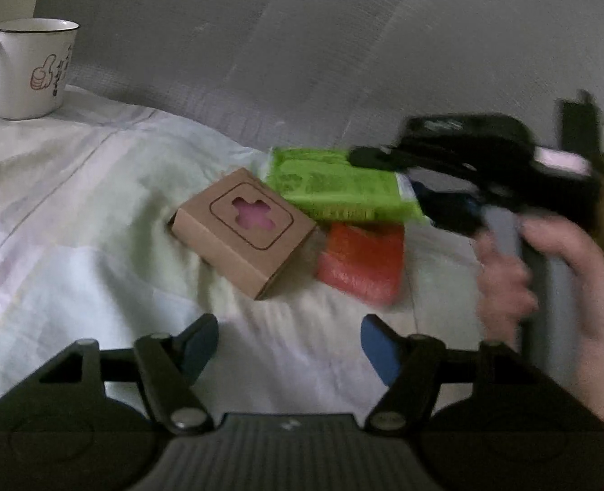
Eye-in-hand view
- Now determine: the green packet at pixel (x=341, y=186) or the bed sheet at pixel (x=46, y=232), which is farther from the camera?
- The more distant is the green packet.
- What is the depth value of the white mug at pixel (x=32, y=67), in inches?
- 7.2 in from the camera.
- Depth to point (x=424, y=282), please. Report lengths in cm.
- The depth is 27.7 cm.
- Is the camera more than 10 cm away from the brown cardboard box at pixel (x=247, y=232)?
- Yep.
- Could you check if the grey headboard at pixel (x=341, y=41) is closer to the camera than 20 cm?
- Nope.
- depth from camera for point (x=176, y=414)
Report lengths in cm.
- Roughly 6.1 cm from the viewpoint.
